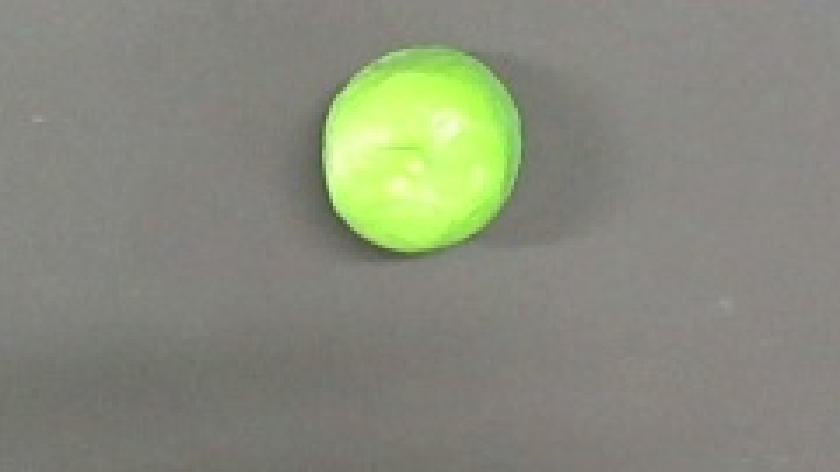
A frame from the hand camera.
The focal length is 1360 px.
How wide should I open the fingers to get around the apple at [418, 152] in centimetres?
About 7.5cm across.
Estimate how far from the lens the apple at [418, 152] is. Report lengths in centimetres.
About 48.6cm.
